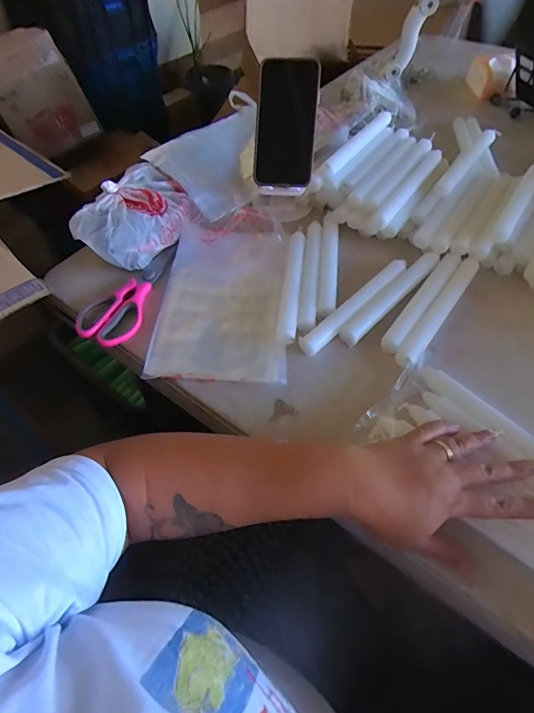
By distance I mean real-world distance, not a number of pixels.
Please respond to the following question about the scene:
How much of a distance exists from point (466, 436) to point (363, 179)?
39.6cm

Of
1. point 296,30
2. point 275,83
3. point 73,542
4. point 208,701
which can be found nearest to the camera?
point 208,701

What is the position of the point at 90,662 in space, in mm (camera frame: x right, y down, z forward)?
(-90, 154, 219)

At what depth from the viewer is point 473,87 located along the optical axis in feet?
3.03

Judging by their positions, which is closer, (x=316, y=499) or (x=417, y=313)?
(x=316, y=499)

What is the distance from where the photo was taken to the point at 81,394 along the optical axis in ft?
3.37

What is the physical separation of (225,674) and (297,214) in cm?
58.4

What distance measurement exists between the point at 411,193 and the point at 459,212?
70mm

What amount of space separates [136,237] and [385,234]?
0.34m

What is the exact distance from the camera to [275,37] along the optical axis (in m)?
1.13

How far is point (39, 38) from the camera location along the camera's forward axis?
1.33 m

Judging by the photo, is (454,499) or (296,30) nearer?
(454,499)

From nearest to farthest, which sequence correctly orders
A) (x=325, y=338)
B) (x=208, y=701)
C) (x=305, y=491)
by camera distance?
(x=208, y=701)
(x=305, y=491)
(x=325, y=338)

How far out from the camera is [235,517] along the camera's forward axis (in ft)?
1.13

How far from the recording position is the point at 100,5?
1600 millimetres

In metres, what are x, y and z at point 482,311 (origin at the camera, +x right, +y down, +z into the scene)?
(0.258, -0.055, 0.520)

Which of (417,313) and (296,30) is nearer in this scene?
(417,313)

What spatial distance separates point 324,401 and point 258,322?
0.421 ft

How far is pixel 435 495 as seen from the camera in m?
0.34

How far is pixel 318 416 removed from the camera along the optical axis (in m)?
0.44

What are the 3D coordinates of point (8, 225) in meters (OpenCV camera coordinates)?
(-0.674, -0.343, 1.058)

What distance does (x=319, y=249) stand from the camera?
57.8 centimetres

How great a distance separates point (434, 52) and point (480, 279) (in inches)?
28.66
